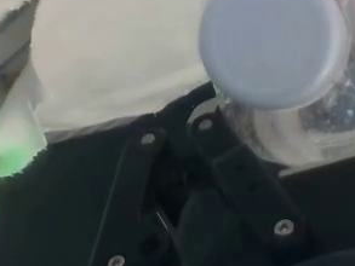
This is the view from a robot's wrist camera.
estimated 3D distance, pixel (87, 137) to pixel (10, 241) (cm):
31.0
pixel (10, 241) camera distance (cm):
70.2
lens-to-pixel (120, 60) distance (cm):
67.2
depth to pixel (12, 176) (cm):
67.4
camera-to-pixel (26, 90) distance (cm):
54.1
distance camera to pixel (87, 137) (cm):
99.5
